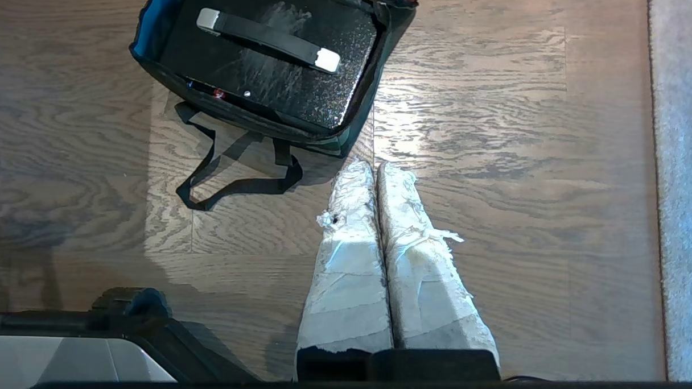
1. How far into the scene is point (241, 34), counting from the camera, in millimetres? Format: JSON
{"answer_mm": 447}
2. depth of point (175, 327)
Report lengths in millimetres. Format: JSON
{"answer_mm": 404}
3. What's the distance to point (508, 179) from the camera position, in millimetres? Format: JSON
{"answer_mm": 576}
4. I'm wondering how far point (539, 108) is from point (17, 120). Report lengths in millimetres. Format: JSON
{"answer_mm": 861}
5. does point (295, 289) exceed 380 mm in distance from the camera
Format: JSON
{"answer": true}
